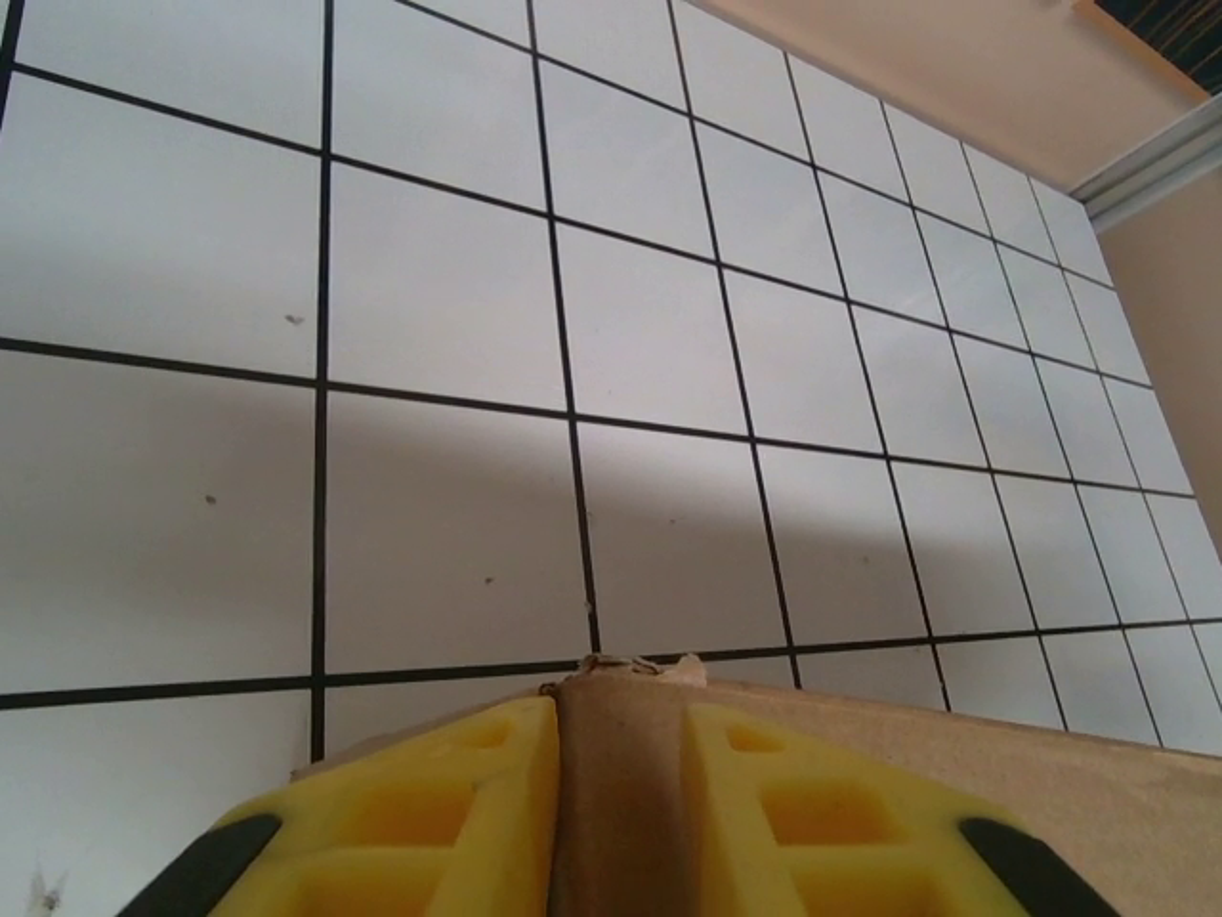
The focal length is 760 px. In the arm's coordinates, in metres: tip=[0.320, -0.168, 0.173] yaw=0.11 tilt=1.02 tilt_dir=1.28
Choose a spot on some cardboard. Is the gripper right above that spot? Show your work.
Cardboard: pixel (625, 763)
Spot straight below the gripper: (595, 741)
Gap right in the picture ≈ 0.004 m
Gap up in the picture ≈ -0.003 m
Picture right, in the arm's axes = (cos(yaw), sin(yaw)) = (cos(0.11), sin(0.11)) = (0.994, 0.110)
Picture up, in the arm's axes = (-sin(yaw), cos(yaw)) = (-0.110, 0.994)
Move = gap right × picture right + gap up × picture up = 0.004 × (0.994, 0.110) + (-0.003) × (-0.110, 0.994) = (0.004, -0.003) m
Target = tip + move = (0.320, -0.168) + (0.004, -0.003) = (0.324, -0.171) m
Distance to move = √(0.004² + (-0.003)²) = 0.005 m
Lined up (within 0.02 m)? 0.005 < 0.02, so yes
